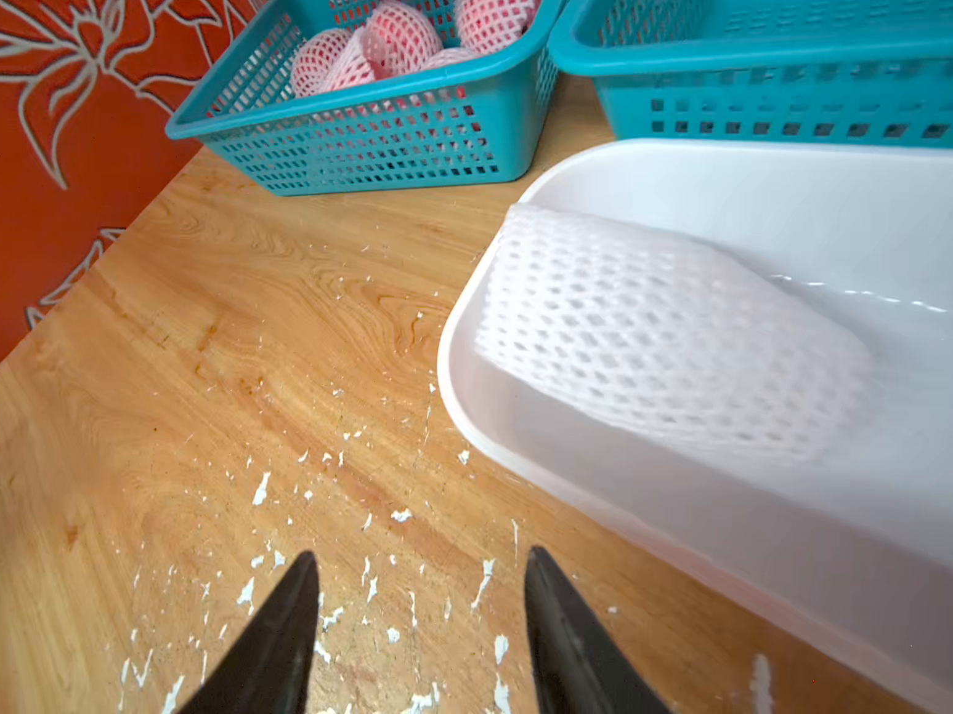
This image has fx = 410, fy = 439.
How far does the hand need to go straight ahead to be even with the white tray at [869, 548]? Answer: Roughly 41 mm ahead of the tips.
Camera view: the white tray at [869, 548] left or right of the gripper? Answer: Right for the white tray at [869, 548].
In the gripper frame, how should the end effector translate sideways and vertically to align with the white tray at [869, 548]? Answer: You'd move 161 mm right and 44 mm down.
